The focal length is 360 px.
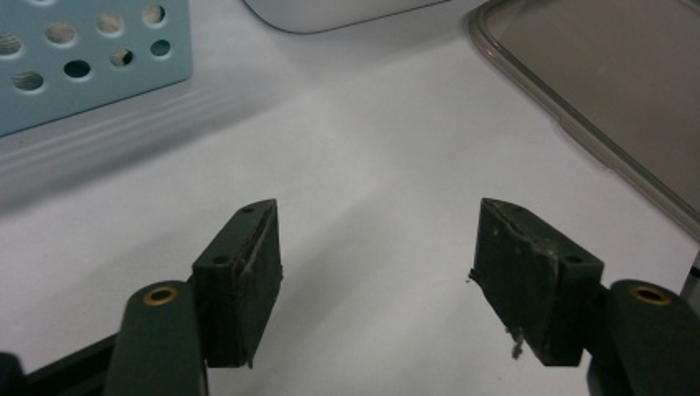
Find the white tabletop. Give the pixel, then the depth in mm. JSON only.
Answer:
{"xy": [372, 149], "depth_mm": 179}

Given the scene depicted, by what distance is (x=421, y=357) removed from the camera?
5.32 inches

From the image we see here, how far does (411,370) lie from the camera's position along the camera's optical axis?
0.132 metres

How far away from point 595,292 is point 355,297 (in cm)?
8.8

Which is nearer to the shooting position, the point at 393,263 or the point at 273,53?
the point at 393,263

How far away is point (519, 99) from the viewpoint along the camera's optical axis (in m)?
0.233

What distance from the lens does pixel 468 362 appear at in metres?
0.139

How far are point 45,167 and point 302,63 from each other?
0.124 m

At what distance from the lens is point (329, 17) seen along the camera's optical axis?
7.77 inches

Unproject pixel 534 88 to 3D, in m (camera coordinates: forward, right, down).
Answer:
(0.234, 0.121, -0.072)

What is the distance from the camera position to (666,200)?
0.683 feet

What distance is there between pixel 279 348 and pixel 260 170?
0.240ft

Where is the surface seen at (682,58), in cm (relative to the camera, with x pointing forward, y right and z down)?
(30.9, 28.9, -12.1)

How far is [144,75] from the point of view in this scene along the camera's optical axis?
0.147m

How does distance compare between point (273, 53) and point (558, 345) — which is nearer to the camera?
point (558, 345)

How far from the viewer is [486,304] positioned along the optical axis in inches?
6.04

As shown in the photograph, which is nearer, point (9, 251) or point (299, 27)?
point (9, 251)

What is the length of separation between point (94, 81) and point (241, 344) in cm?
12.5
